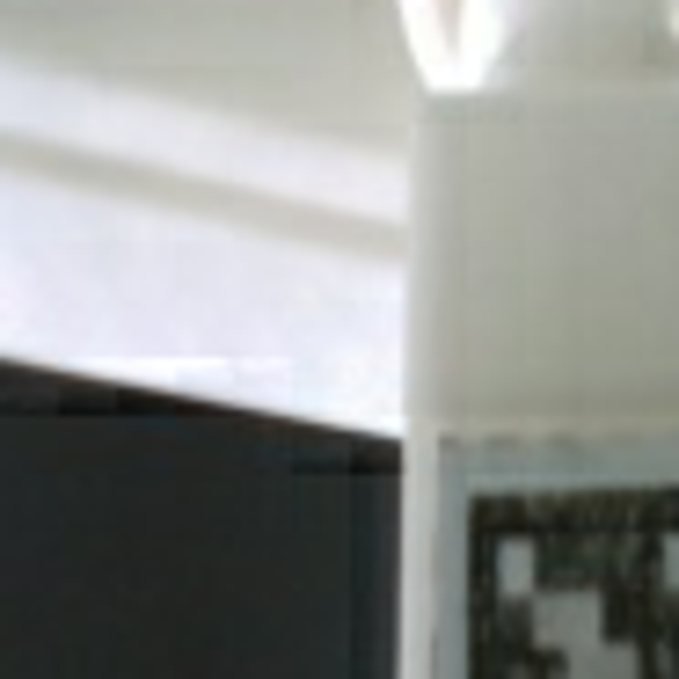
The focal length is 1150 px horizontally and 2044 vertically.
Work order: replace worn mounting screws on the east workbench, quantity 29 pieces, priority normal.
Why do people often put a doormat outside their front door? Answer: It lets people wipe dirt off their shoes before they come inside.
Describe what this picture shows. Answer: A blurry close-up shows a pale, blocky object with a black-and-white pattern on it, beside a bright white band and a dark area.
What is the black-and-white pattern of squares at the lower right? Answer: A printed square-code marker
What is the direct line distance between the point at <602, 536> and the point at <3, 62> in m? Number only. Answer: 0.089
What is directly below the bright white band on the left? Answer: A dark area
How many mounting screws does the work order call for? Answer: The work order calls for 29 pieces.
